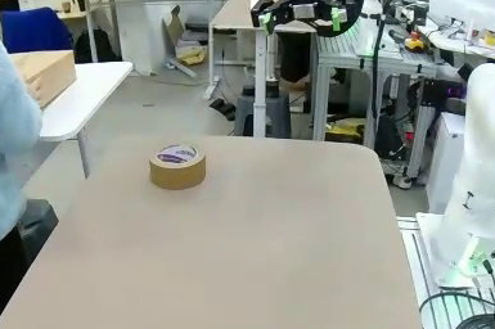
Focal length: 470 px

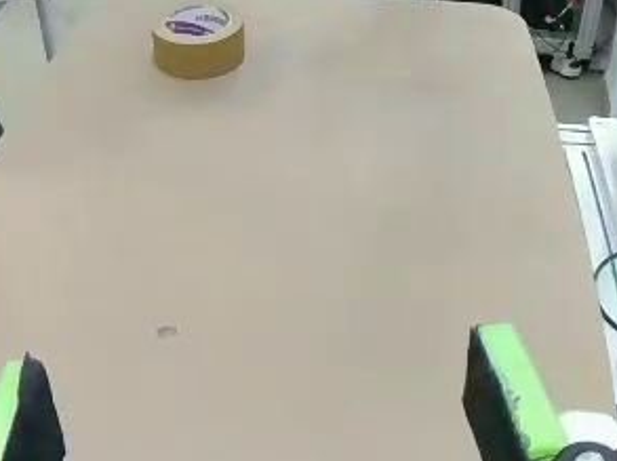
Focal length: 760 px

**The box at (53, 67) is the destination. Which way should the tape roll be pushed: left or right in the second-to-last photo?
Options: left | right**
left

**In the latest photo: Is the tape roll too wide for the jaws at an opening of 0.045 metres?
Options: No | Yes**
Yes

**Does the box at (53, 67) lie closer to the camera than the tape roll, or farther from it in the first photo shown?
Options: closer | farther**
farther

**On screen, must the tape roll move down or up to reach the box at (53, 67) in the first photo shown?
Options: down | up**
up

